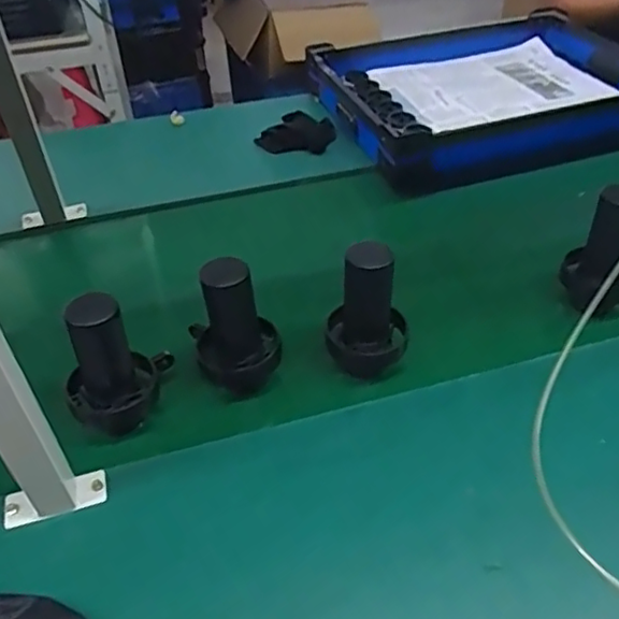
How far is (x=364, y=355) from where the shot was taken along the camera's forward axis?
0.764 metres

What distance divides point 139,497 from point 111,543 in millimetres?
53

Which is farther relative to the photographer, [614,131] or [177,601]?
[614,131]

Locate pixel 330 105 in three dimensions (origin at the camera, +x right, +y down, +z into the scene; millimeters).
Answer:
(43, -414, 1301)

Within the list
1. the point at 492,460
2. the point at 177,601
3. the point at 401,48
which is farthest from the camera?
the point at 401,48

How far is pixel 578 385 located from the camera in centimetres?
76.4

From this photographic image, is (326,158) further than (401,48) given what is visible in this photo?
No

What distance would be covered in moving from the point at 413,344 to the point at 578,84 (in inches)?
32.45

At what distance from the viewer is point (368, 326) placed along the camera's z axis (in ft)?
2.501

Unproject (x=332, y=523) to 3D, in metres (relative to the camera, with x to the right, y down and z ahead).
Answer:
(0.024, 0.220, 0.660)

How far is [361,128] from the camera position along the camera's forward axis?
1199mm

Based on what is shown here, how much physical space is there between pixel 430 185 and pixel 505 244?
7.39 inches

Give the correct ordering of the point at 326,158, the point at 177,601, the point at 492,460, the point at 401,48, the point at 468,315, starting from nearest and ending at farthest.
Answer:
the point at 177,601
the point at 492,460
the point at 468,315
the point at 326,158
the point at 401,48

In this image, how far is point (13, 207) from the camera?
4.065 feet

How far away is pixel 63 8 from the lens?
1.789m

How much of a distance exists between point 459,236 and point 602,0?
3.296 ft

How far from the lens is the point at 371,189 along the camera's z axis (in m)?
1.122

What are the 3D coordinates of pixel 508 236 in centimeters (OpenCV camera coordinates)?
(32.1, -11.7, 103.0)

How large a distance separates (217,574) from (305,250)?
67.7 centimetres

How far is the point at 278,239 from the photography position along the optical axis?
3.901 feet

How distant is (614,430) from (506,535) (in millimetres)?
198

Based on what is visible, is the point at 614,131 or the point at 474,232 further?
the point at 614,131

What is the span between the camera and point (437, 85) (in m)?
1.389
